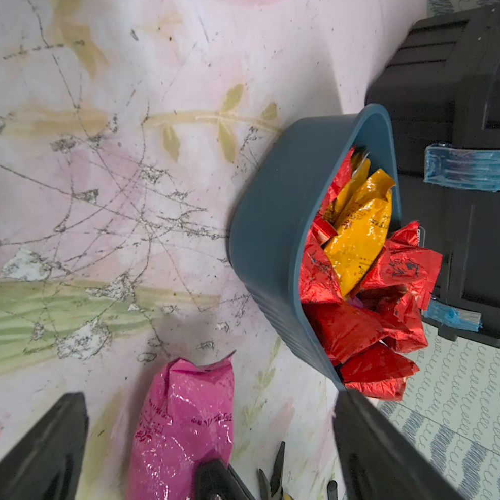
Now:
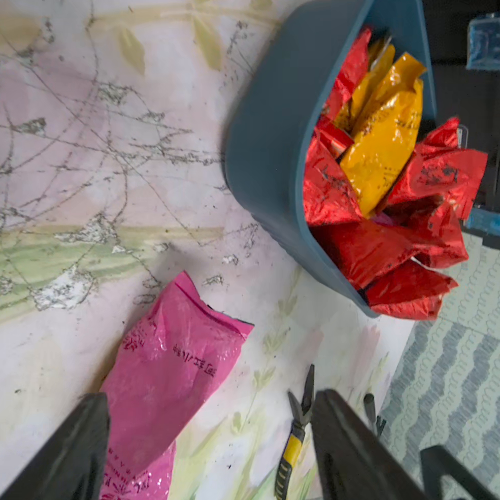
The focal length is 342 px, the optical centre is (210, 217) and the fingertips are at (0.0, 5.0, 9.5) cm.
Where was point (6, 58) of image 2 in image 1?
[80, 141]
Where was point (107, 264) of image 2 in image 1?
[122, 320]
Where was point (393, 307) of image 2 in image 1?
[364, 386]
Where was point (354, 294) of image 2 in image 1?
[329, 370]
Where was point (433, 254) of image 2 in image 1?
[399, 338]
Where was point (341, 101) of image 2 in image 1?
[329, 200]
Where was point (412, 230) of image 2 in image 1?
[381, 315]
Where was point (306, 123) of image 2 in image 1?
[306, 218]
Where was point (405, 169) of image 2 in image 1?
[376, 260]
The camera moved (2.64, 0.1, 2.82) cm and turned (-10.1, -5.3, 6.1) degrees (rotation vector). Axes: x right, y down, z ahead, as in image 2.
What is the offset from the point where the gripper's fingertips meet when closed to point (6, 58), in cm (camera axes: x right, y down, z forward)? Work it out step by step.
Same point in image 1: (80, 141)
Lens distortion: small
With the camera's turn undone = (80, 141) rotated by (10.1, 5.3, -6.1) degrees = (99, 91)
Disparity in x = 99 − 6 = 93 px
Pixels from centre = 99 − 210 = -111 px
Depth = (focal length × move right − pixels from centre × move ahead) ÷ disparity = (342 × 2.64 − (-111) × 2.82) ÷ 93 = (902.88 − (-313.02)) ÷ 93 = 1215.9 ÷ 93 = 13.1 cm
Right of the camera ≈ -7.8 cm
Down from the camera ≈ -5.7 cm
From the fingertips = (right, down, depth) − fingertips = (-7.8, -5.7, 13.1) − (0.0, 5.0, 9.5) = (-7.8, -10.7, 3.6) cm
Between the fingers? no
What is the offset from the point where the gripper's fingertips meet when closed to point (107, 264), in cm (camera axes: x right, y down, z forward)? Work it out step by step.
Same point in image 1: (122, 320)
Lens distortion: small
With the camera's turn undone = (122, 320) rotated by (10.1, 5.3, -6.1) degrees = (165, 262)
Disparity in x = 165 − 107 = 58 px
Pixels from centre = 165 − 210 = -45 px
Depth = (focal length × move right − pixels from centre × move ahead) ÷ disparity = (342 × 2.64 − (-45) × 2.82) ÷ 58 = (902.88 − (-126.9)) ÷ 58 = 1029.78 ÷ 58 = 17.8 cm
Right of the camera ≈ -5.4 cm
Down from the camera ≈ 2.3 cm
From the fingertips = (right, down, depth) − fingertips = (-5.4, 2.3, 17.8) − (0.0, 5.0, 9.5) = (-5.4, -2.7, 8.3) cm
Between the fingers? no
